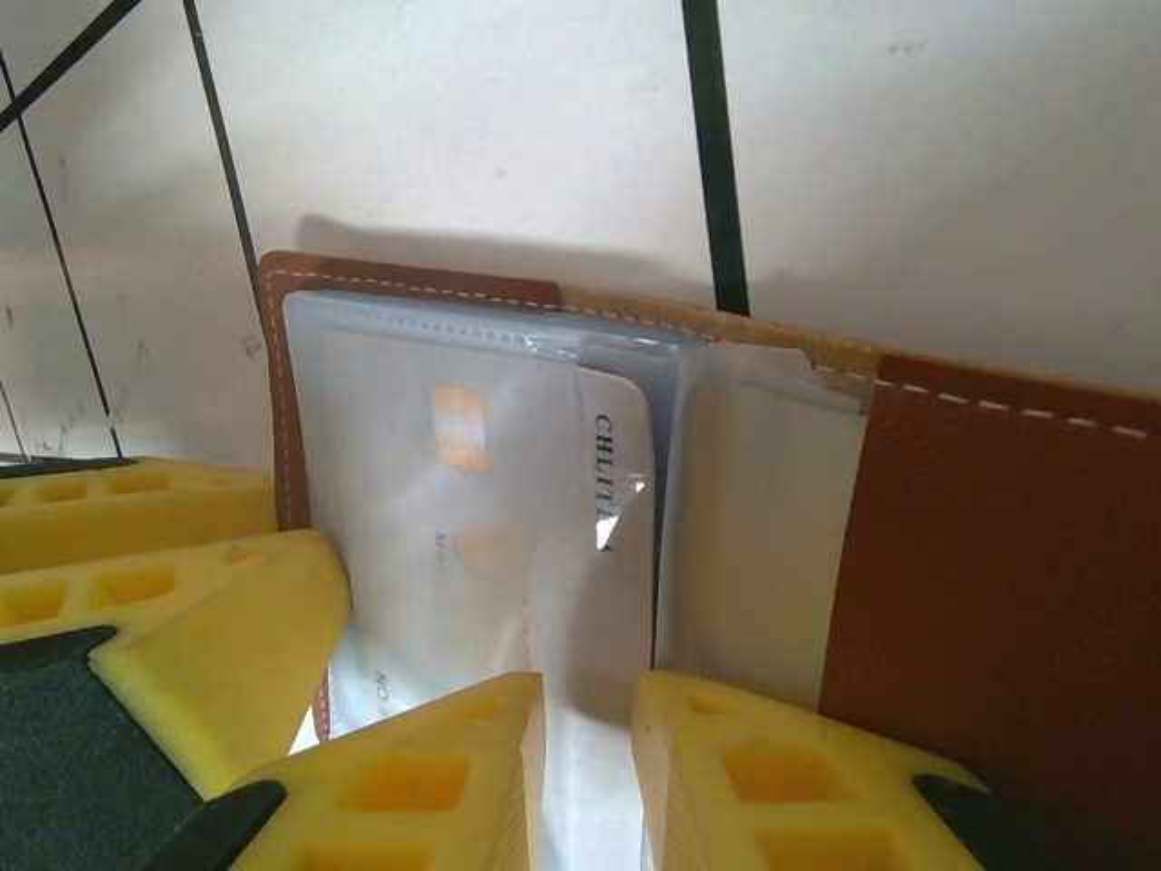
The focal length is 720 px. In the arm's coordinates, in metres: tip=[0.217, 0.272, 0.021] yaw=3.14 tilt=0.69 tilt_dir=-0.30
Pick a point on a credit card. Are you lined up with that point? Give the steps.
Credit card: at (492, 527)
Going straight down, the gripper lands at: (599, 704)
Gap right in the image ≈ -0.017 m
Gap up in the image ≈ 0.021 m
Image right, in the arm's axes = (cos(yaw), sin(yaw)) = (cos(3.14), sin(3.14)) = (-1.000, 0.002)
Image up, in the arm's axes = (-sin(yaw), cos(yaw)) = (-0.002, -1.000)
Move = gap right × image right + gap up × image up = -0.017 × (-1.000, 0.002) + 0.021 × (-0.002, -1.000) = (0.017, -0.021) m
Target = tip + move = (0.217, 0.272) + (0.017, -0.021) = (0.234, 0.251) m
Distance to move = √(0.017² + (-0.021)²) = 0.027 m
Lined up (within 0.02 m)? 0.027 ≥ 0.02, so no
